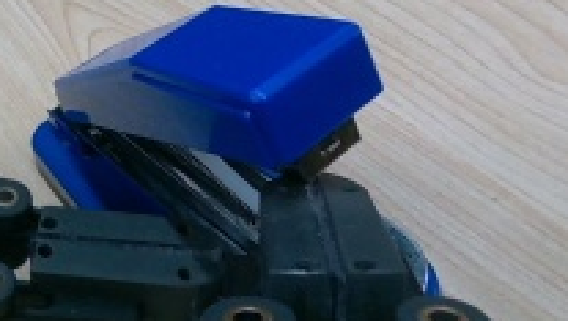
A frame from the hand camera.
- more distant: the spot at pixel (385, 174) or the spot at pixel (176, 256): spot at pixel (385, 174)
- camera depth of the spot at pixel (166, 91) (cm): 8.5
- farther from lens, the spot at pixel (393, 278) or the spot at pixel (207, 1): spot at pixel (207, 1)
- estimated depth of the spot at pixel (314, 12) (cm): 23.9
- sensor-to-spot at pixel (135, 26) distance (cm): 24.6
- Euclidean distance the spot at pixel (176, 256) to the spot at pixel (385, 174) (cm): 9.5
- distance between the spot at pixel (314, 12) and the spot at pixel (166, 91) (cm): 16.4
